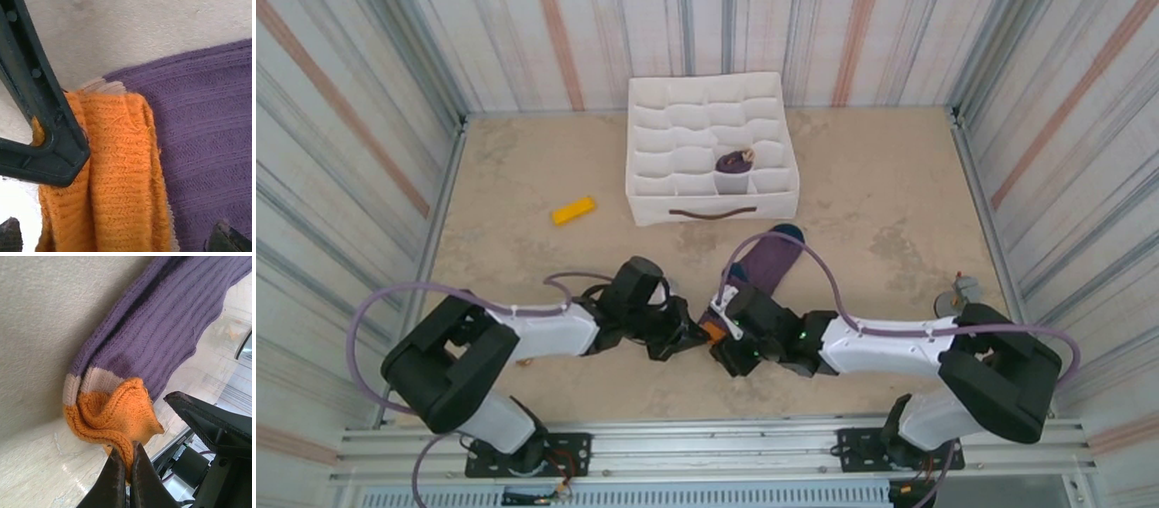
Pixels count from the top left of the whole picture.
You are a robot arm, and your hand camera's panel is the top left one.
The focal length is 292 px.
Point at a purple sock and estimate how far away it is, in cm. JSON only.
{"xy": [248, 154], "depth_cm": 11.9}
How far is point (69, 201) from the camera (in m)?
0.09
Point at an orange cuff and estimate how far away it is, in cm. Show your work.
Position in the image: (115, 206)
Opposite edges: (38, 198), (167, 199)
Size in pixels = √((167 − 38)² + (199 − 198)²) = 129 px
True size ≈ 4.5 cm
Depth = focal length × true size / size in pixels = 292 × 4.5 / 129 = 10.2 cm
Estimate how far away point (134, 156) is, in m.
0.10
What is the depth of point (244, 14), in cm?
12.8
